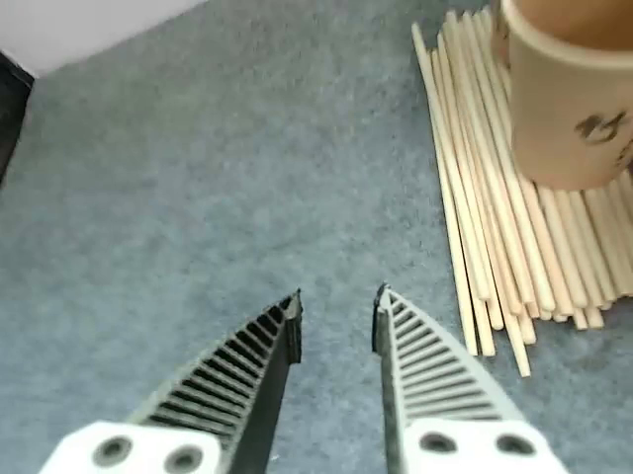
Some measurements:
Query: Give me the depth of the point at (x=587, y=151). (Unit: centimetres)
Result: 18.5 centimetres
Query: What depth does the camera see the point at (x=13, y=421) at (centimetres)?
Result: 30.9 centimetres
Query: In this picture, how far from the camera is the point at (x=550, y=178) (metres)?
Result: 0.214 metres
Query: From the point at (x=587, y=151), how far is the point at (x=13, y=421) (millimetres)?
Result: 382 millimetres
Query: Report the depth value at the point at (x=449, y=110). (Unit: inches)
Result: 10.4 inches
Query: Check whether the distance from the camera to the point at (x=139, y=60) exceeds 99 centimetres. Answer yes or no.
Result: no
